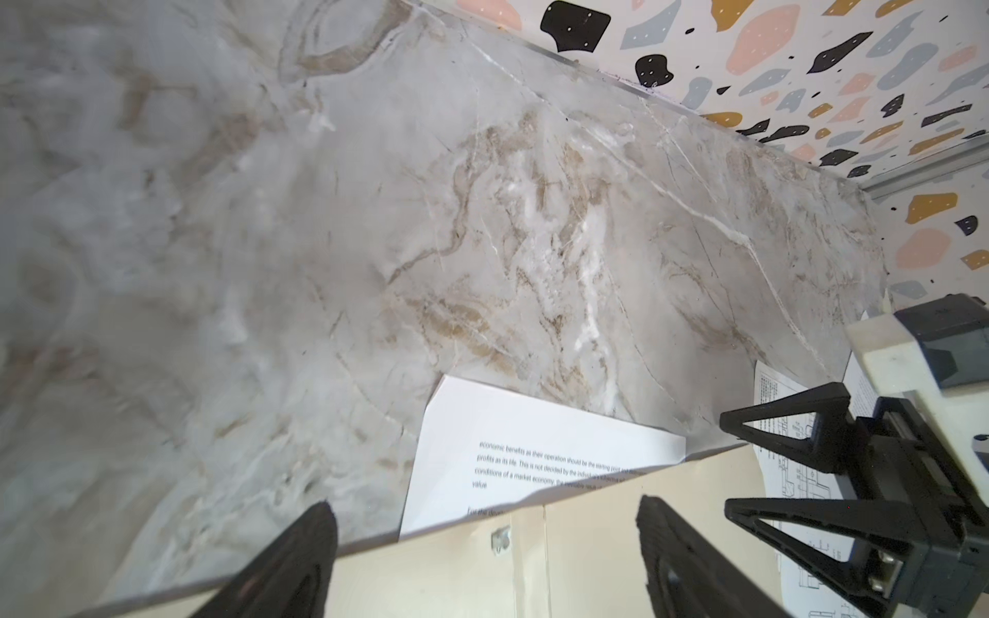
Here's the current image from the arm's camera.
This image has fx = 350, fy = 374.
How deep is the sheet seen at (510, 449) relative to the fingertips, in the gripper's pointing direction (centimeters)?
Roughly 9 centimeters ahead of the tips.
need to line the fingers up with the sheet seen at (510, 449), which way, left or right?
Pretty sure it's right.
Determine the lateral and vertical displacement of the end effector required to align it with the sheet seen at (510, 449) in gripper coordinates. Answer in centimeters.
The gripper should go 2 centimeters right and 6 centimeters down.
